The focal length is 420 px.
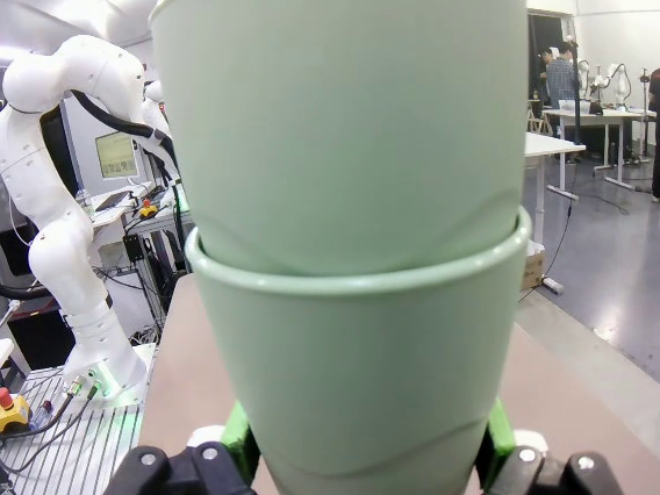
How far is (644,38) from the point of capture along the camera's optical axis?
11.603ft

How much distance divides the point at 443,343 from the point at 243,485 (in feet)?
0.182

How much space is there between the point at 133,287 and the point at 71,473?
183.8 centimetres

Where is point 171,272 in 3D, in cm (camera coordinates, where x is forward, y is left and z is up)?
(280.7, 111.7, -16.9)

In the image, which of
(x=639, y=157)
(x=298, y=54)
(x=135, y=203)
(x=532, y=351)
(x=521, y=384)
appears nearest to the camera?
(x=298, y=54)

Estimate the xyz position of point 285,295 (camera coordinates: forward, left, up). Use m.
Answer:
(0.069, 0.007, -0.008)

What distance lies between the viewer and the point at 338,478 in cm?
8.9

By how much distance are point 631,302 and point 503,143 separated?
2609 millimetres

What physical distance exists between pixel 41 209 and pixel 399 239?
854 mm

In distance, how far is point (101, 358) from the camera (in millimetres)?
789

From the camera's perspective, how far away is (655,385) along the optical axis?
139.4 cm

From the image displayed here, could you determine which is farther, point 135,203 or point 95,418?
point 135,203

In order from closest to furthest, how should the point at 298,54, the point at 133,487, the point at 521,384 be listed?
1. the point at 298,54
2. the point at 133,487
3. the point at 521,384

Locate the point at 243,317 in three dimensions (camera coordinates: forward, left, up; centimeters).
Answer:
(7.5, 1.6, -1.3)

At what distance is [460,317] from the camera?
7.1 cm

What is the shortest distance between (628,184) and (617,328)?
2890 mm

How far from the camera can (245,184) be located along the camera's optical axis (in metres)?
0.066

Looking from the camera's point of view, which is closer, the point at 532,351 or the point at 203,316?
the point at 532,351

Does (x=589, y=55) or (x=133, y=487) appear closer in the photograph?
(x=133, y=487)

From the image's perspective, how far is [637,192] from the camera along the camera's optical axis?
3.604 meters

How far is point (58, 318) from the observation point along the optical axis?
5.990 feet

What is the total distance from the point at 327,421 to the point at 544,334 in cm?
220.1

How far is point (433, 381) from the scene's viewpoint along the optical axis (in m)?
0.076
